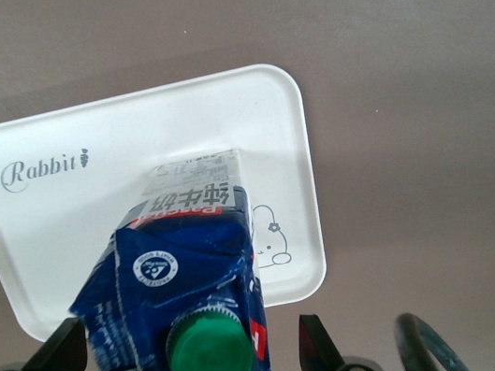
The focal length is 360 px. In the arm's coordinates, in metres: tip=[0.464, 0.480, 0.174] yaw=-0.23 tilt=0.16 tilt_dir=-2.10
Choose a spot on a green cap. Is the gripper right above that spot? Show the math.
Green cap: pixel (209, 349)
Going straight down, the gripper lands at: (192, 321)
Offset right in the image ≈ 0.009 m
Offset up in the image ≈ 0.013 m (measured parallel to the ground, though from here the point appears below the landing spot)
Image right, in the arm's axes = (cos(yaw), sin(yaw)) = (cos(-0.23), sin(-0.23)) = (0.974, -0.228)
Image up, in the arm's axes = (-sin(yaw), cos(yaw)) = (0.228, 0.974)
Move = offset right × image right + offset up × image up = 0.009 × (0.974, -0.228) + 0.013 × (0.228, 0.974) = (0.012, 0.011) m
Goal = tip + move = (0.464, 0.480) + (0.012, 0.011) = (0.476, 0.491) m
Distance to move = √(0.012² + 0.011²) = 0.016 m
Lined up (within 0.02 m)? 0.016 < 0.02, so yes
